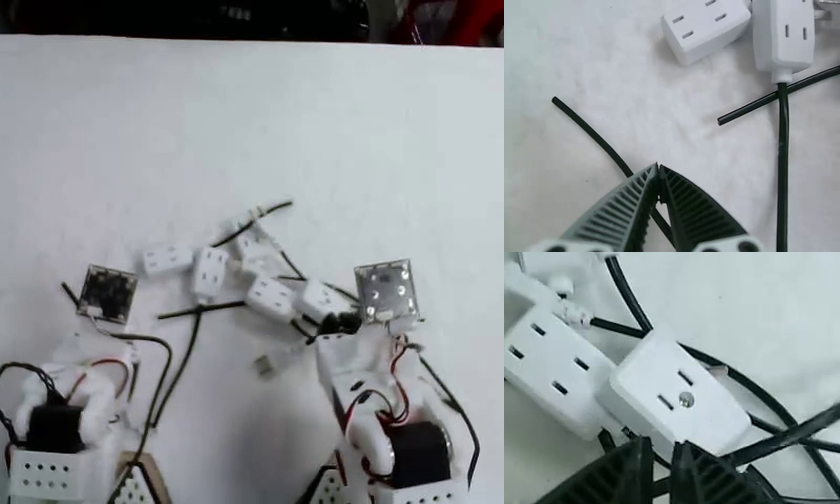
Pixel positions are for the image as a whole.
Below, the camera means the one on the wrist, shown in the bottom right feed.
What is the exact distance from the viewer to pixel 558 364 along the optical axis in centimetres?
18.8

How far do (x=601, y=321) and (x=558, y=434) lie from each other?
5.0 cm

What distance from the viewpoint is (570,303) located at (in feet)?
0.678

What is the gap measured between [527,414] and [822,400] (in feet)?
0.395

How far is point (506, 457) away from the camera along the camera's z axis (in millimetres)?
199

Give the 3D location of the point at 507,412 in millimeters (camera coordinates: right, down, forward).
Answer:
(-67, 14, 206)

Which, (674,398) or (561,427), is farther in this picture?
(561,427)

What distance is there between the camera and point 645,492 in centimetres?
12.3

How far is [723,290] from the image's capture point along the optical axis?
222 mm

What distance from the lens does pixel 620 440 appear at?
0.629ft

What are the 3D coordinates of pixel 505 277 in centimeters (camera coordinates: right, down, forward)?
(-6.8, -4.1, 20.8)

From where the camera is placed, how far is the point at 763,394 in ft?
0.658

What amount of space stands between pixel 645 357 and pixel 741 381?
0.047 meters

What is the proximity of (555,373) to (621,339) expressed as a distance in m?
0.039

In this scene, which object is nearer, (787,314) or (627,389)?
(627,389)

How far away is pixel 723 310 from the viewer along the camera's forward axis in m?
0.219

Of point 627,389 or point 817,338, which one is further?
point 817,338
